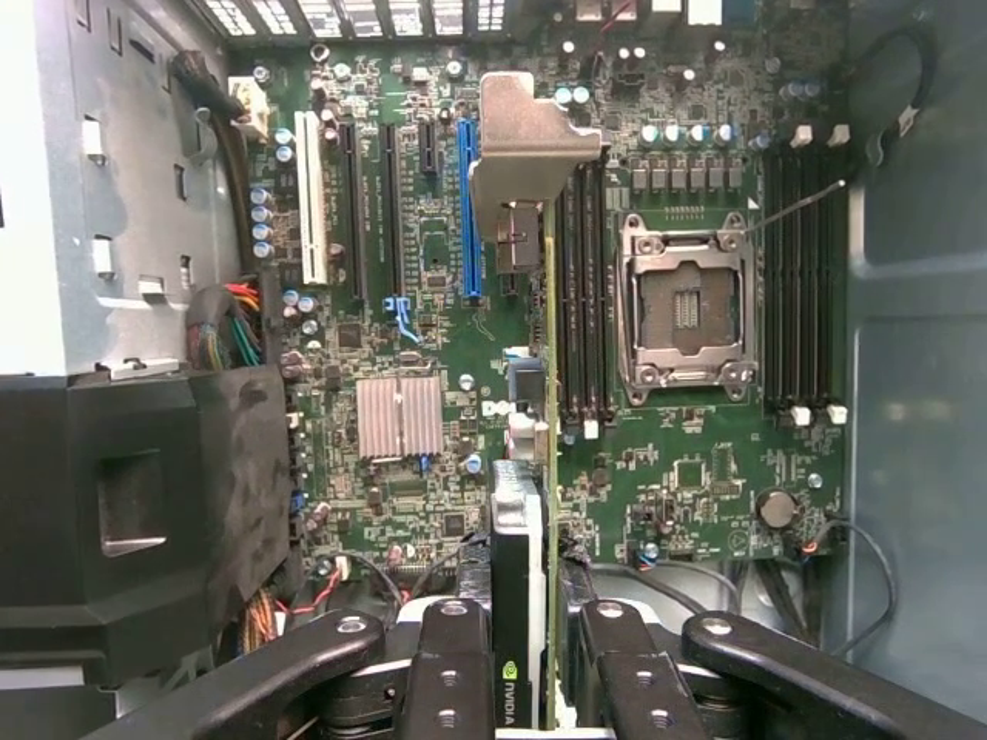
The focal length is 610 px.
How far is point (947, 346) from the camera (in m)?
0.268
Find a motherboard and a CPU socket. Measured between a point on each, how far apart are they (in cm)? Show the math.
Motherboard: pixel (697, 316), depth ≈ 33.0 cm
CPU socket: pixel (687, 281), depth ≈ 32.7 cm
Offset across the image ≈ 2.0 cm
Depth offset = 33.0 - 32.7 = 0.3 cm
Total distance = √(offset across the image² + depth offset²) = √(2.0² + 0.3²) = 2.0 cm
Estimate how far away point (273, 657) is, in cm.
8.8
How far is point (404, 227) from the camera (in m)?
0.322
